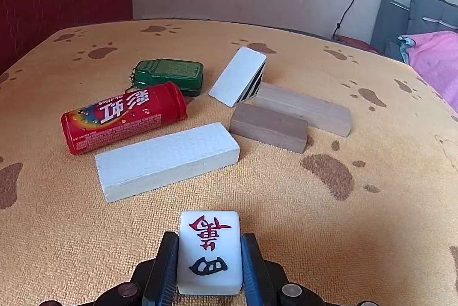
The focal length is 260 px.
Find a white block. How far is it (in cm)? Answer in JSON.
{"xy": [166, 161], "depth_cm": 15.7}
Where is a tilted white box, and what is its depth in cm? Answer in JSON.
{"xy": [238, 75], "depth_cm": 22.6}
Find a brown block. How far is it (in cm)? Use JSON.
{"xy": [269, 128], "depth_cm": 18.9}
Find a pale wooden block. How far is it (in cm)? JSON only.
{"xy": [305, 107], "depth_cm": 21.4}
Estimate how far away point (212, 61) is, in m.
0.293
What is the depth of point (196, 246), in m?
0.115
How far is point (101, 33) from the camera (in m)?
0.370
